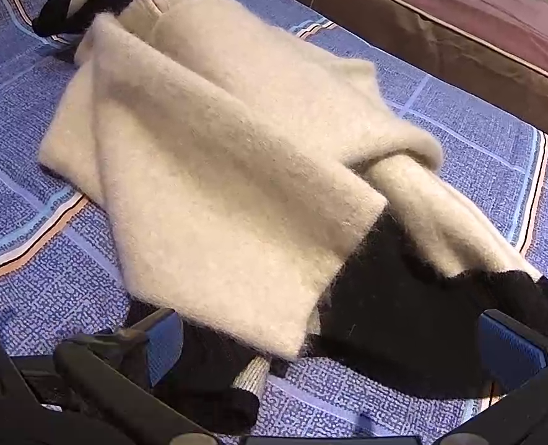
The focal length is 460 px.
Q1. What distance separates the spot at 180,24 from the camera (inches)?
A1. approximately 12.0 in

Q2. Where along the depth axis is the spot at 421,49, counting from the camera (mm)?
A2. approximately 877 mm

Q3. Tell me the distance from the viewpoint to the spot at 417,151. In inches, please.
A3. approximately 12.4 in

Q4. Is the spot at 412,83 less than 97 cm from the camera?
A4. yep

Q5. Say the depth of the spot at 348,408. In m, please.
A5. approximately 0.253 m

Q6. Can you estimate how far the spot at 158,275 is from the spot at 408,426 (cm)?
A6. approximately 16.9 cm

